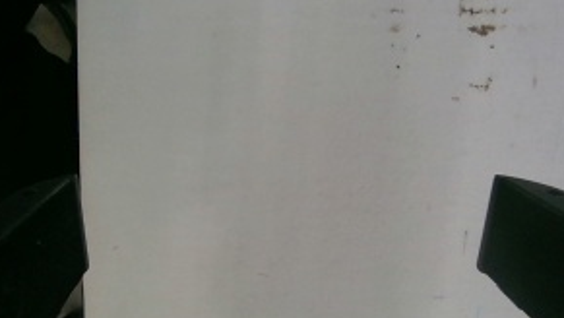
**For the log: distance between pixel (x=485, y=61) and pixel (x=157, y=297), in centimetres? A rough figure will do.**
25 cm

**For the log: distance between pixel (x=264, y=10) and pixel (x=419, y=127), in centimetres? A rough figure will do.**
12 cm

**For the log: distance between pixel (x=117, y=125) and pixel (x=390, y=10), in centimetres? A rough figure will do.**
17 cm

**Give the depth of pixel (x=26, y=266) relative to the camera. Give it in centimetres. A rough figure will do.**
7 cm

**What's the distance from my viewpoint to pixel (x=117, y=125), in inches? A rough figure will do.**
9 in

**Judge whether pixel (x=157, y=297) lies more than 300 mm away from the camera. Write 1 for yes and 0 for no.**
0

